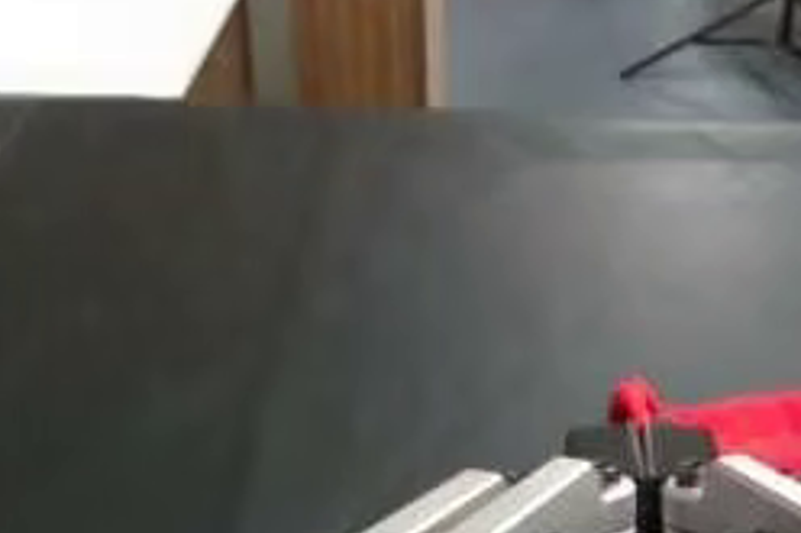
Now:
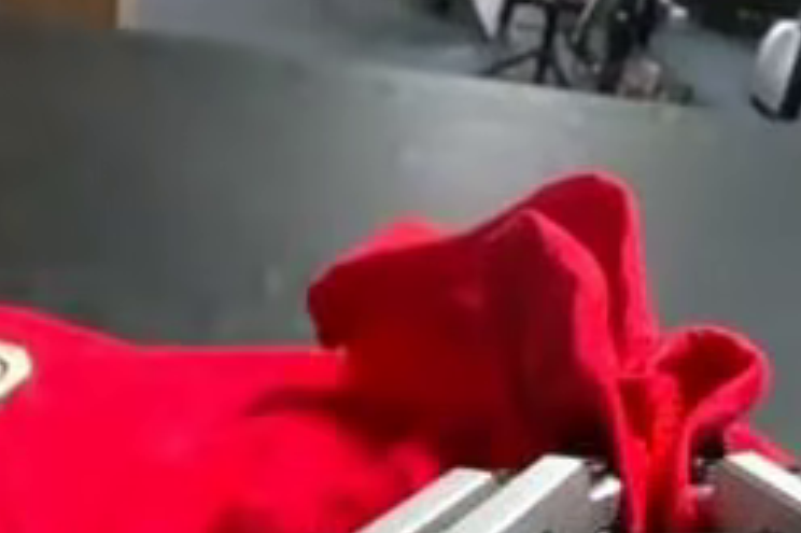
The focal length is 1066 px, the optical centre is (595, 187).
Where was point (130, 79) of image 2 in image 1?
[561, 192]
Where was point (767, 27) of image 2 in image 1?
out of view
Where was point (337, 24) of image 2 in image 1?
out of view
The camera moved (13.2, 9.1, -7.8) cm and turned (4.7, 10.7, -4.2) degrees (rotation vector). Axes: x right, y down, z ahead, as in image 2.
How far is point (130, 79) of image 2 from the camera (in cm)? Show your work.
In image 1: (561, 192)
Lens distortion: small
Without the rotation = (561, 192) rotated by (-4.7, -10.7, 4.2) degrees = (354, 271)
Shift in x = 354 - 130 = 224 px
Pixels from centre = 354 - 595 = -241 px
Depth = (focal length * move right - pixels from centre * move ahead) / shift = (1066 * 13.2 - (-241) * (-7.8)) / 224 = (14071.2 - 1879.8) / 224 = 12191.4 / 224 = 54.4 cm
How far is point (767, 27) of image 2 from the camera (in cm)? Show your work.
In image 1: out of view, so can't triangulate
Estimated depth: about 414.8 cm
